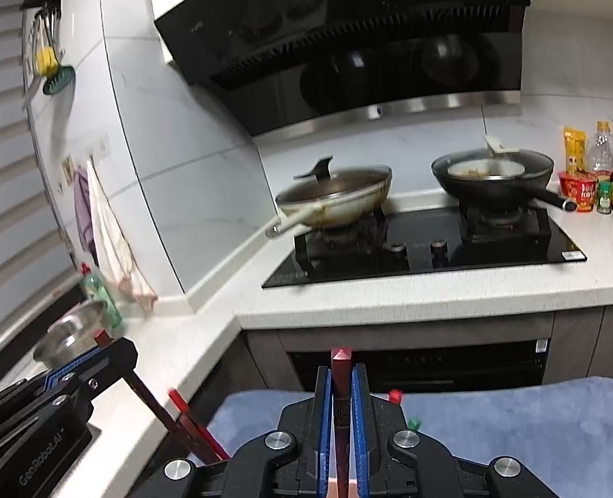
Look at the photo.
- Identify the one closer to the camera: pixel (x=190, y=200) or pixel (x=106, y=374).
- pixel (x=106, y=374)
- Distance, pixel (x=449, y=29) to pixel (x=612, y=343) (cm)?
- approximately 85.0cm
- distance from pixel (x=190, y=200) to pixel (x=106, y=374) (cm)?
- approximately 76.7cm
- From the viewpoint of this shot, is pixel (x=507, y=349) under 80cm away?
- yes
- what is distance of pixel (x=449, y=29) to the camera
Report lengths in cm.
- approximately 64.5cm
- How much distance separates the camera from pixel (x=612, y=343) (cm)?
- approximately 43.7cm
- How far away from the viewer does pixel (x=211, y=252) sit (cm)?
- approximately 89.2cm
